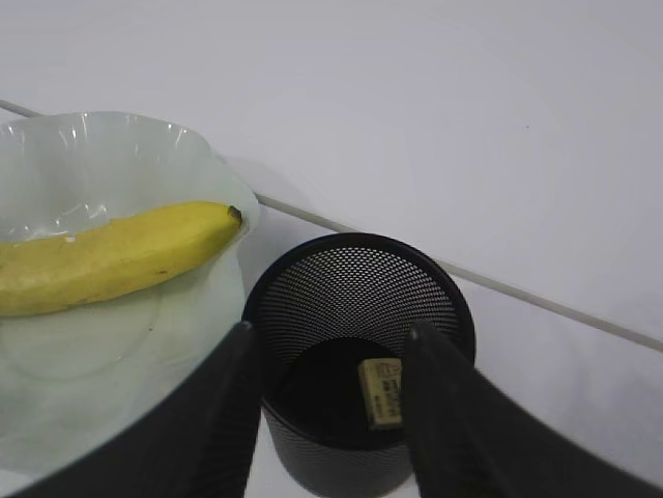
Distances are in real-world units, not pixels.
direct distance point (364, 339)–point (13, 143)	25.3 centimeters
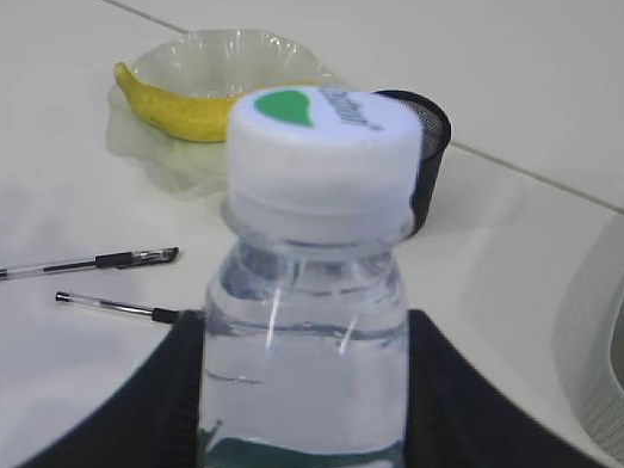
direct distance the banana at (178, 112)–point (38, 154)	15.3 centimeters
